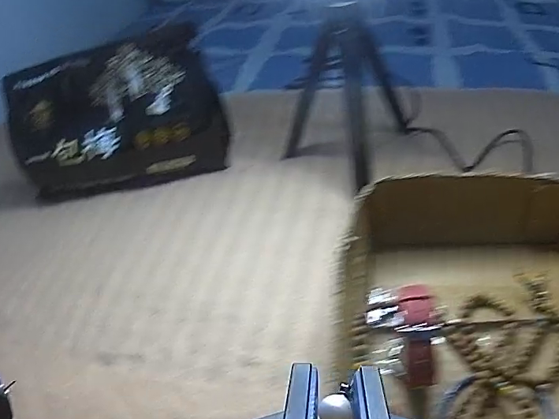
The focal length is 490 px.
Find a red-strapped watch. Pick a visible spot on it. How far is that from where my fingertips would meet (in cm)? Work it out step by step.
Where the fingertips would meet: at (330, 383), depth: about 12.9 cm
Red-strapped watch: at (416, 305), depth: about 26.3 cm
Ahead = object depth - fingertip depth = 26.3 - 12.9 = 13.4 cm
Right of the fingertips: about 4.9 cm
Down from the fingertips: about -0.6 cm
Distance = sqrt(ahead^2 + right^2 + down^2) = sqrt(13.4^2 + 4.9^2 + (-0.6)^2) = 14.3 cm
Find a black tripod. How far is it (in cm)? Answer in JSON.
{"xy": [351, 38], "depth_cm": 37.0}
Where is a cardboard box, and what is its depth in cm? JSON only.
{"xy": [451, 233], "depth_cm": 36.1}
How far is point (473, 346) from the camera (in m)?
0.298
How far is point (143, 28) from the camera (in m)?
0.977
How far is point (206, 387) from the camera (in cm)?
30.8
